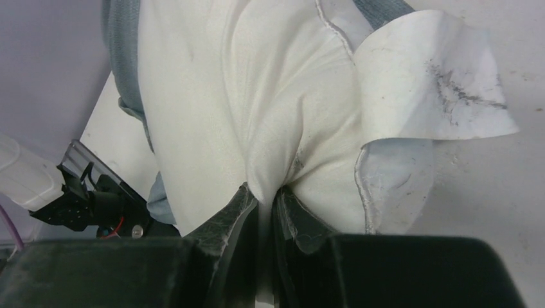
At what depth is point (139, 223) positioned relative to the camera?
0.497 metres

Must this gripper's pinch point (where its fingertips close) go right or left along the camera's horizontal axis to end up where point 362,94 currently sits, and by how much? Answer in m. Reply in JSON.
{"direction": "right", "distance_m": 0.046}

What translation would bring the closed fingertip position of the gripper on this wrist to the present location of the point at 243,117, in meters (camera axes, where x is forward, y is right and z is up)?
(0.002, -0.013, 0.037)

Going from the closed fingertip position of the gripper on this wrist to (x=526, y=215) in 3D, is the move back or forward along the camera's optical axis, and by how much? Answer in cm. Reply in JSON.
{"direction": "forward", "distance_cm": 10.9}

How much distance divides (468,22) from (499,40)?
0.039 metres

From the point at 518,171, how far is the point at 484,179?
28 millimetres

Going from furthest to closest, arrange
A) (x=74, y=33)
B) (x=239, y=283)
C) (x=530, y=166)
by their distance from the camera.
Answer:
(x=74, y=33)
(x=530, y=166)
(x=239, y=283)

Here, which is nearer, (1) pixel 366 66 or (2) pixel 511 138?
(1) pixel 366 66

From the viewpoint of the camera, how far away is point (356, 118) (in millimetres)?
135

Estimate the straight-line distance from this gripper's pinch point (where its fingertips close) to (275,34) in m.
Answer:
0.081

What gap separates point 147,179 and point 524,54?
1.855ft

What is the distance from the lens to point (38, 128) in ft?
2.167

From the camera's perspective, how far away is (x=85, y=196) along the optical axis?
45.9 centimetres

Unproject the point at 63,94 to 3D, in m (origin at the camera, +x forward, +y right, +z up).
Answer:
(0.671, -0.505, 0.142)

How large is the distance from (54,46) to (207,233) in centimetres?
75.7

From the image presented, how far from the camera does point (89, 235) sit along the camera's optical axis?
527 mm

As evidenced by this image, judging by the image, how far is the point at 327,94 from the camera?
0.136m

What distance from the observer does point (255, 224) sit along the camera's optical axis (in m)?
0.107

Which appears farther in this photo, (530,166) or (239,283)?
(530,166)

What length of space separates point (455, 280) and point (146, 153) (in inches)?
22.62

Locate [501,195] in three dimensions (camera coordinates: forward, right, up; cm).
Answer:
(26.9, 21.9, -4.1)

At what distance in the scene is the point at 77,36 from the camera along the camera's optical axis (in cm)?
64.4

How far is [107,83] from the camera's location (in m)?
0.666

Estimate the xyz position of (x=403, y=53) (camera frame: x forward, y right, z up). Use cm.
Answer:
(14.2, 6.6, 5.0)

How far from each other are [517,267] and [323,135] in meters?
0.260

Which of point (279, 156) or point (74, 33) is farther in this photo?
point (74, 33)

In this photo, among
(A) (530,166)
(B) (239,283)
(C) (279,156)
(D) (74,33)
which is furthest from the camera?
(D) (74,33)
